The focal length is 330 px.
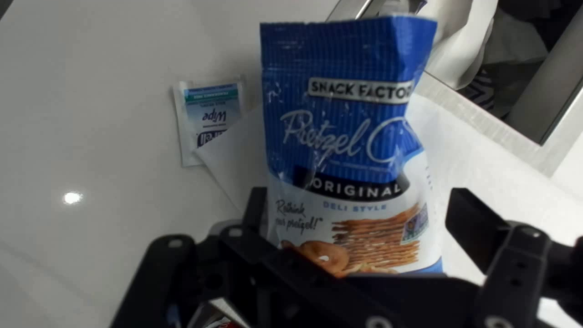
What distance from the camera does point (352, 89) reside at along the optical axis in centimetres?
14.1

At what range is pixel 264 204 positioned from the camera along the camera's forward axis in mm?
142

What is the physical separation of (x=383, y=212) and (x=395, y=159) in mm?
28

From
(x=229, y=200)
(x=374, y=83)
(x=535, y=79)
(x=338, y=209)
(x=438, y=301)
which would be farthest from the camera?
(x=535, y=79)

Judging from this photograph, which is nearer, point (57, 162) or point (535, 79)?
point (57, 162)

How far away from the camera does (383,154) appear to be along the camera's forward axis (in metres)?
0.141

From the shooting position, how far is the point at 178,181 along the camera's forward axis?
238 mm

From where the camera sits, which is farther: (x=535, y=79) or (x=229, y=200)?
(x=535, y=79)

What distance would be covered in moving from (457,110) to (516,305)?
180mm

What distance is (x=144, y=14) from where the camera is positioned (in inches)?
9.61

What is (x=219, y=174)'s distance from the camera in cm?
23.2

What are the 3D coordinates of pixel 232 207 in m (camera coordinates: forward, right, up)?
(0.235, -0.044, -0.030)

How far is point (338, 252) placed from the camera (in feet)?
0.563

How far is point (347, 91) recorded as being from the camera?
0.466 feet

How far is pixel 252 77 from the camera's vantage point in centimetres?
23.9

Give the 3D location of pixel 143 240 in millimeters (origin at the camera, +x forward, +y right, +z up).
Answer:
(238, -107, -53)

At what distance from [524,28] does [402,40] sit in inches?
15.74

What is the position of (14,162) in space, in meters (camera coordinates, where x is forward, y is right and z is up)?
(0.245, -0.205, 0.002)

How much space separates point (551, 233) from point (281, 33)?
0.655ft

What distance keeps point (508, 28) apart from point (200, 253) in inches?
18.49

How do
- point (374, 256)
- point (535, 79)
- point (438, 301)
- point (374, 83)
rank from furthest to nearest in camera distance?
point (535, 79)
point (374, 256)
point (374, 83)
point (438, 301)

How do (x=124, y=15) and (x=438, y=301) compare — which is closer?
(x=438, y=301)

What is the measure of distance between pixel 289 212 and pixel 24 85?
22.5 cm
